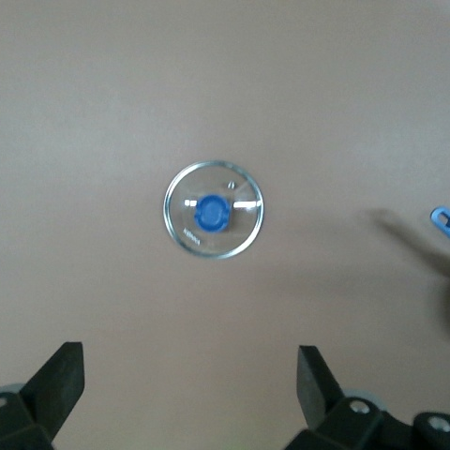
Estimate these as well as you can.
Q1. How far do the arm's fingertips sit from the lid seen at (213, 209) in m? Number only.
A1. 0.425

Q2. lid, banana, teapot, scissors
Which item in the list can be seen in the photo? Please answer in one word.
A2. Lid

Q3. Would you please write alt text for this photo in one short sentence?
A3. A round glass lid with a blue knob lies on a plain beige surface in front of black gripper jaws.

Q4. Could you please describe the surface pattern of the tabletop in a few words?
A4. Plain, with no bold pattern

